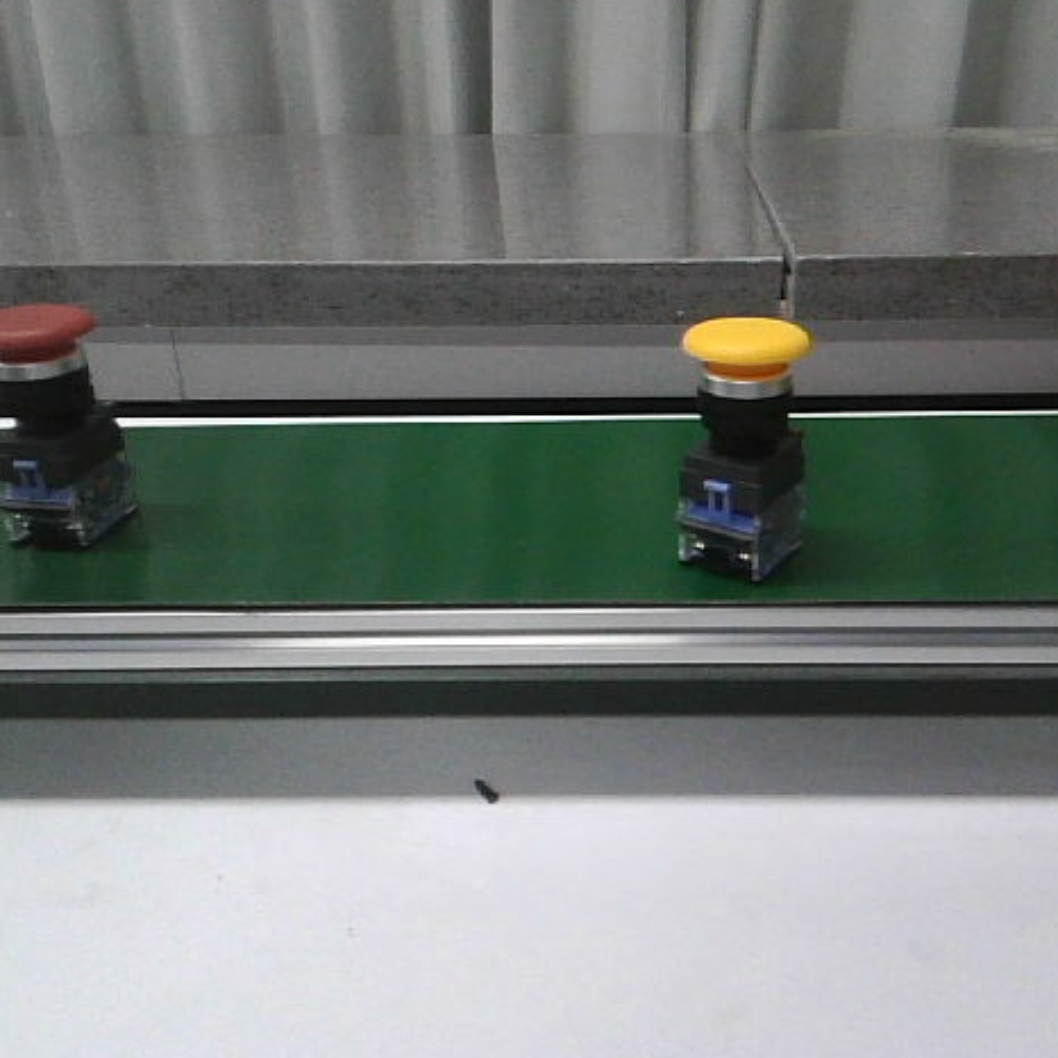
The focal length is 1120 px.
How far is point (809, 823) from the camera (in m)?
0.348
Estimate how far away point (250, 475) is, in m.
0.427
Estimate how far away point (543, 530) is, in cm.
38.3
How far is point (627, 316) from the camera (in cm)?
66.1
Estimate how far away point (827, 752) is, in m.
0.378
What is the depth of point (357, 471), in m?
0.429
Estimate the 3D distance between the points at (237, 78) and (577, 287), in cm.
81.5
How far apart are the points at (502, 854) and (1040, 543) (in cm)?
19.9
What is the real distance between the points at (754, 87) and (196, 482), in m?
0.944
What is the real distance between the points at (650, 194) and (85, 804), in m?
1.002
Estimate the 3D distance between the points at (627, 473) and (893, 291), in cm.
28.4
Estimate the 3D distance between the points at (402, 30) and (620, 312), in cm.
80.6
